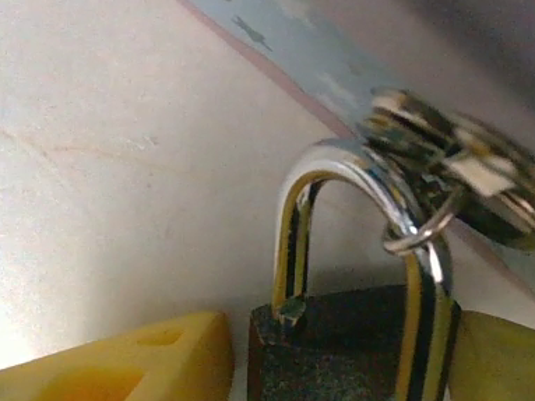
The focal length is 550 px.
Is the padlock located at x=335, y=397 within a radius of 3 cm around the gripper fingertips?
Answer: yep
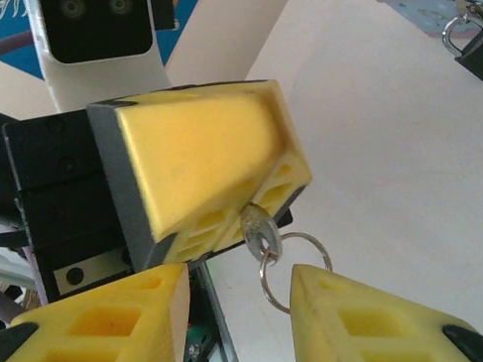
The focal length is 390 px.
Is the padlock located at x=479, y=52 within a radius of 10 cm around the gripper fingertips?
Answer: nope
